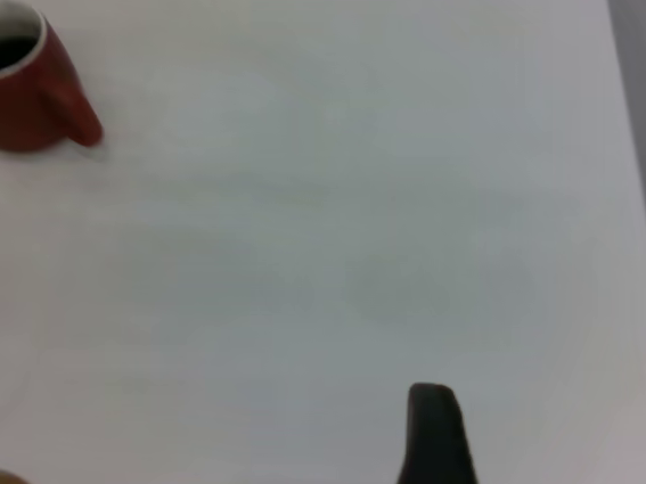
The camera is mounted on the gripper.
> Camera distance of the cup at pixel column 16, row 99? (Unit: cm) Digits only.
51.7
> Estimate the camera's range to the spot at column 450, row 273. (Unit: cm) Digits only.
53.3
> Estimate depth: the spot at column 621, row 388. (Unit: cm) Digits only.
49.7
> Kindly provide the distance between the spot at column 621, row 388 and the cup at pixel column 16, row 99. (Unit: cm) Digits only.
48.7
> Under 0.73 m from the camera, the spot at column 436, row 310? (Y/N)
Y
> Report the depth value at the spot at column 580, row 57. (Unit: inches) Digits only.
25.2
